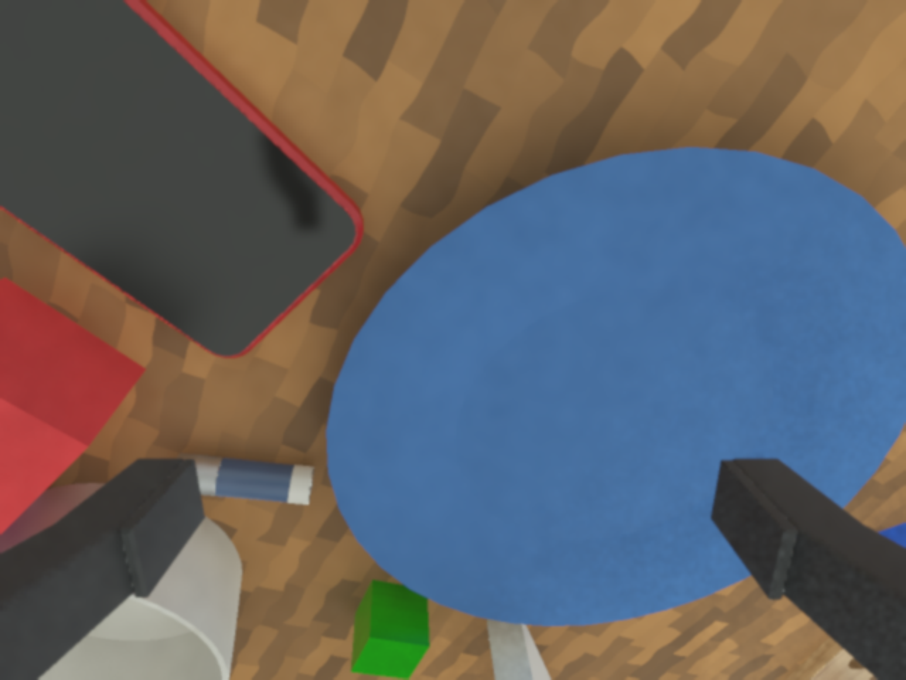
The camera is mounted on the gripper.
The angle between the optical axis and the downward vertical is 31°.
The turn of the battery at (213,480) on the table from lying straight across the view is 13°.
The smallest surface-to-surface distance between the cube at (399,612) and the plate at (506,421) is 1.2 cm.
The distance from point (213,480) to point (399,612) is 10.9 cm.
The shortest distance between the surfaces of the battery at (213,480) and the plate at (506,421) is 1.0 cm.
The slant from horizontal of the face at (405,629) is 90°.
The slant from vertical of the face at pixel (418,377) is 78°.
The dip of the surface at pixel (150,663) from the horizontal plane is 82°.
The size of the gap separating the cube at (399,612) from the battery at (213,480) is 6.7 cm.
